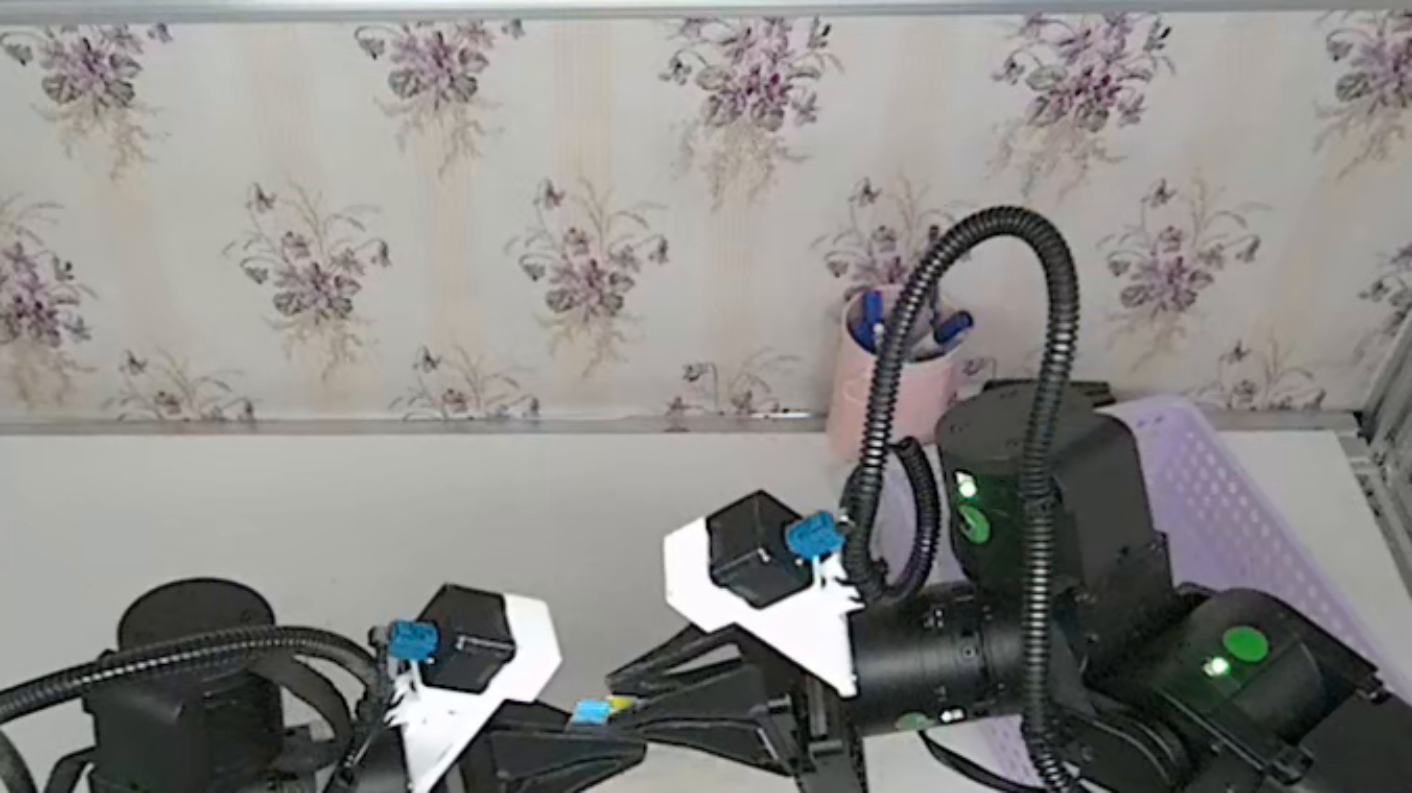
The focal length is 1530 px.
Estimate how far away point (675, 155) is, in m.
1.102
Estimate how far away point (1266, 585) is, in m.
1.085
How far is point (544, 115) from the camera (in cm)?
106.7
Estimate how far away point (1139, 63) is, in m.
1.046
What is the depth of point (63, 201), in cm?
110.3
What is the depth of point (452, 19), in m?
1.016
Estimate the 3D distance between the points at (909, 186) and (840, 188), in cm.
5.1
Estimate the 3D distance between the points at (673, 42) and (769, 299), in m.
0.227
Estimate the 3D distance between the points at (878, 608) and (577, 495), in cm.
68.3
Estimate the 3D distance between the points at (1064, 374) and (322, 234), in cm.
76.3
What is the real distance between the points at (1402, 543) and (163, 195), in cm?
98.0
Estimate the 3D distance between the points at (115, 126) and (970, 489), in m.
0.758
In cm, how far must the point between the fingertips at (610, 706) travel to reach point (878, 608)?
12.8
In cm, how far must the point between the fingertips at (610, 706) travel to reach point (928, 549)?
14.7
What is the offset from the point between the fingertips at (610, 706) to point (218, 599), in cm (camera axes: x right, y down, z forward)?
-14.7, -4.6, -6.7
